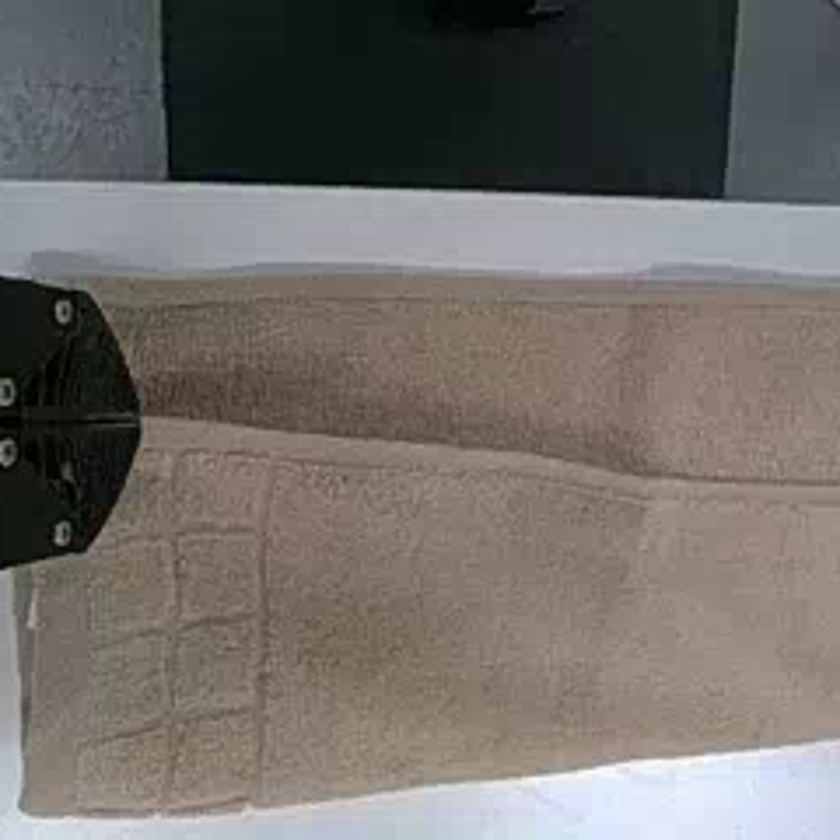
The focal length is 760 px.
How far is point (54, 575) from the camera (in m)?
0.248
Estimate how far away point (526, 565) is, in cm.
29.8
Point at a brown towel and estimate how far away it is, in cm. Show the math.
Location: (740, 533)
Edges: (570, 285), (570, 768)
Apparent size = 768 - 285 = 483 px
Physical size ≈ 20.2 cm
Distance = focal length · physical size / apparent size = 760 · 20.2 / 483 = 31.8 cm
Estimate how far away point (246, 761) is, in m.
0.276
